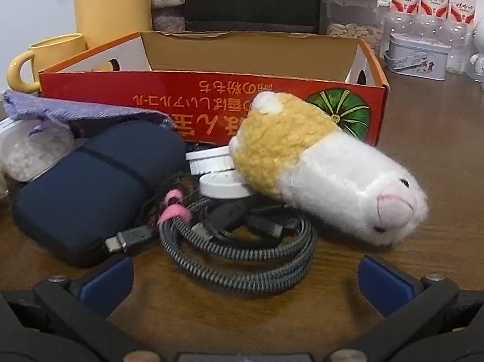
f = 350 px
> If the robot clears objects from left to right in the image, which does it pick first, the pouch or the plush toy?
The pouch.
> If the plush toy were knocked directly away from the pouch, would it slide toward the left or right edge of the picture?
Right.
